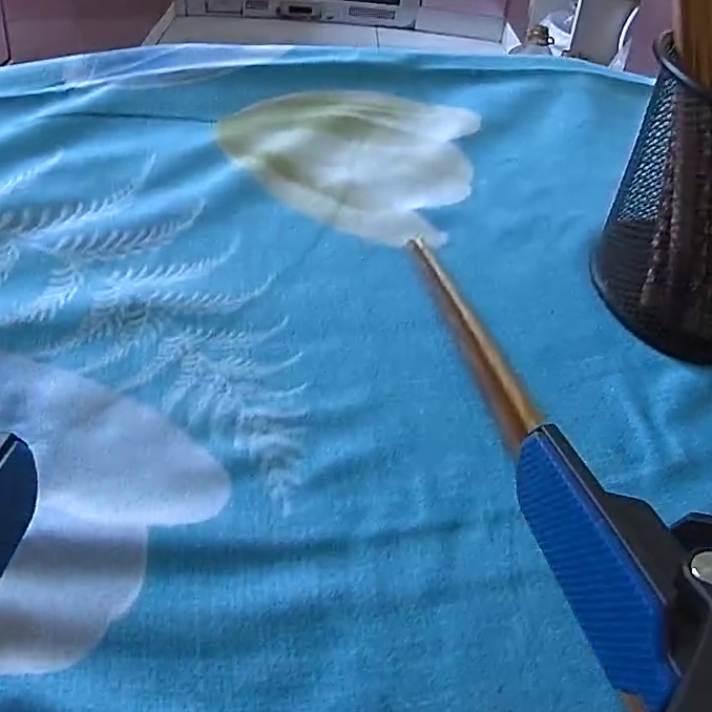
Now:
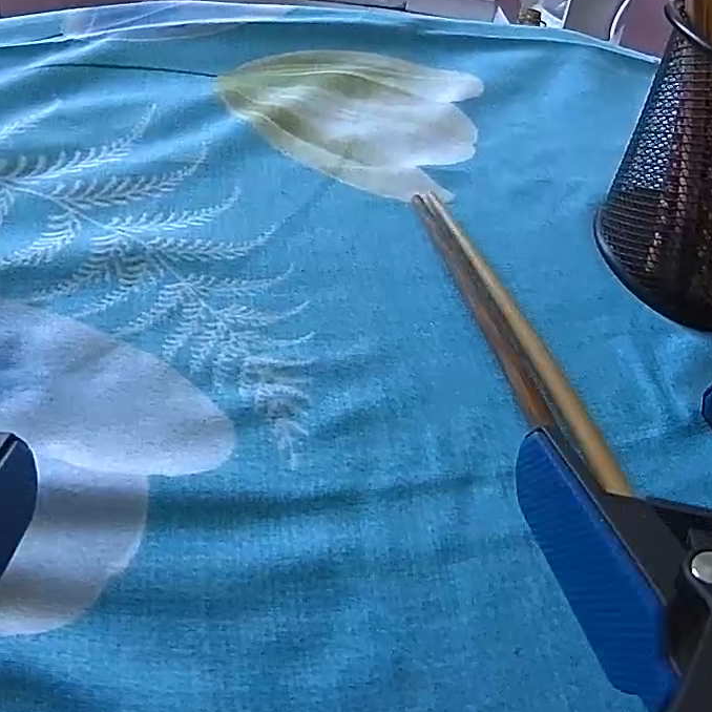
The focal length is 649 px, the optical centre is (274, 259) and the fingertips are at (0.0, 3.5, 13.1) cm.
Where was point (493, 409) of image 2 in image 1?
[482, 454]
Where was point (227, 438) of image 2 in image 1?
[223, 488]
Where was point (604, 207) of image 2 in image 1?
[599, 243]
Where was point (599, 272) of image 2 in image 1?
[592, 309]
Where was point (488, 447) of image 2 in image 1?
[475, 492]
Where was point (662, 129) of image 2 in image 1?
[654, 164]
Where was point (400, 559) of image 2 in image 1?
[387, 602]
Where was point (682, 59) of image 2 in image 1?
[672, 96]
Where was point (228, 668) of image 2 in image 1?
[221, 705]
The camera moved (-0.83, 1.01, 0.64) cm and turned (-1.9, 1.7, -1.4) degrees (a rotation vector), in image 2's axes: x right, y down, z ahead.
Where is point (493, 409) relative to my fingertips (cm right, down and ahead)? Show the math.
Same point in image 1: (482, 454)
Lens distortion: noticeable, but triangulation still works here
With the camera's turn undone = (482, 454) rotated by (1.9, -1.7, 1.4) degrees = (455, 434)
Shift in x = 455 − 493 = -38 px
Pixels from centre = 455 − 274 = 181 px
Depth = (focal length × move right − pixels from centre × move ahead) ÷ shift = (649 × (-0.83) − 181 × 0.64) ÷ (-38) = (-538.67 − 115.84) ÷ (-38) = -654.51 ÷ (-38) = 17.2 cm
Right of the camera ≈ 6.2 cm
Down from the camera ≈ 4.2 cm
Offset = (right, down, depth) − fingertips = (6.2, 4.2, 17.2) − (0.0, 3.5, 13.1) = (6.2, 0.7, 4.1) cm
Would closing now pinch that exact spot? no
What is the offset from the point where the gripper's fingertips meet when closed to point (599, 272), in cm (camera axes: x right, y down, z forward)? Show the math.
Same point in image 1: (592, 309)
Lens distortion: noticeable, but triangulation still works here
With the camera's turn undone = (592, 309) rotated by (1.9, -1.7, 1.4) degrees = (567, 294)
Shift in x = 567 − 599 = -32 px
Pixels from centre = 567 − 274 = 293 px
Depth = (focal length × move right − pixels from centre × move ahead) ÷ shift = (649 × (-0.83) − 293 × 0.64) ÷ (-32) = (-538.67 − 187.52) ÷ (-32) = -726.19 ÷ (-32) = 22.7 cm
Right of the camera ≈ 12.5 cm
Down from the camera ≈ 0.5 cm
Offset = (right, down, depth) − fingertips = (12.5, 0.5, 22.7) − (0.0, 3.5, 13.1) = (12.5, -3.0, 9.6) cm
Would closing now pinch that exact spot? no
